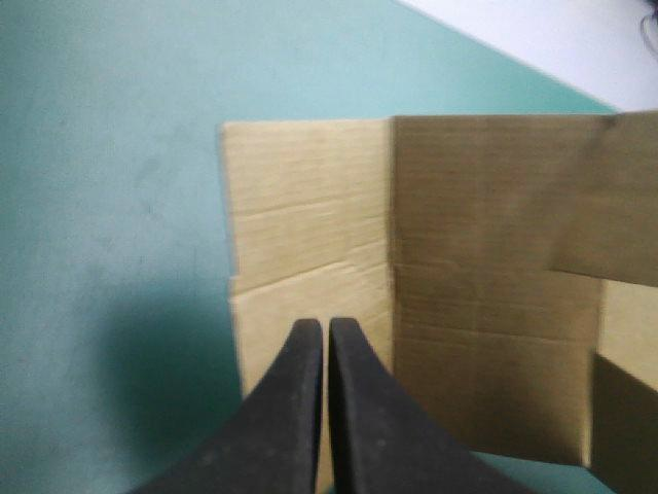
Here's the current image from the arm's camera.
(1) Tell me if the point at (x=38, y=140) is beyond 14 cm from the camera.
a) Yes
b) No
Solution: a
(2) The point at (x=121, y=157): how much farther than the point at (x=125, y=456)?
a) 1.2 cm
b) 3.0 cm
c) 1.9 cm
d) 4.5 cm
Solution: d
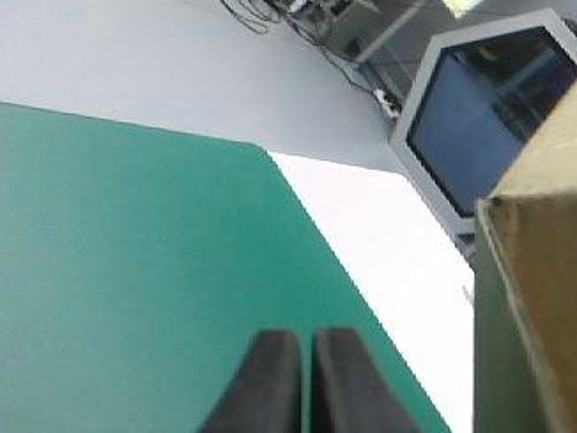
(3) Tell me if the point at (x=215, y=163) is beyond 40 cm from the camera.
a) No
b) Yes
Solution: b
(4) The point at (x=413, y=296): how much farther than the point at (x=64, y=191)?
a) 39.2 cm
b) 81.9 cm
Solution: a
